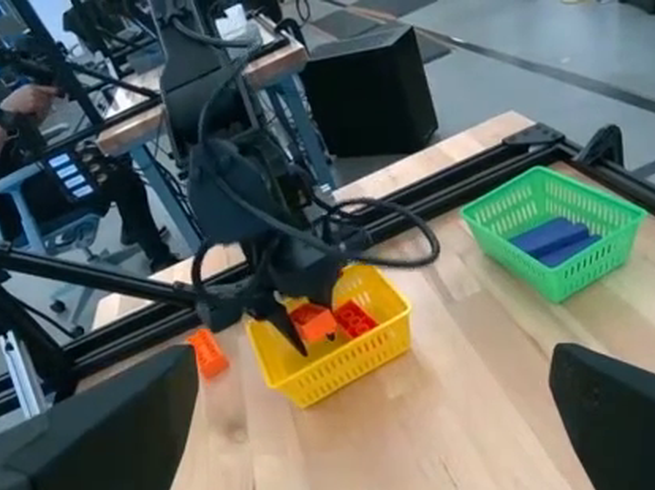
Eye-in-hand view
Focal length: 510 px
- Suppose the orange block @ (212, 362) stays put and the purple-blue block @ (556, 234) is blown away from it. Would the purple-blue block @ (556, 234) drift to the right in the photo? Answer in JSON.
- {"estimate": "yes"}
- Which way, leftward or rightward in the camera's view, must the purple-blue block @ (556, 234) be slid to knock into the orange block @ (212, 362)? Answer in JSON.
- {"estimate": "leftward"}
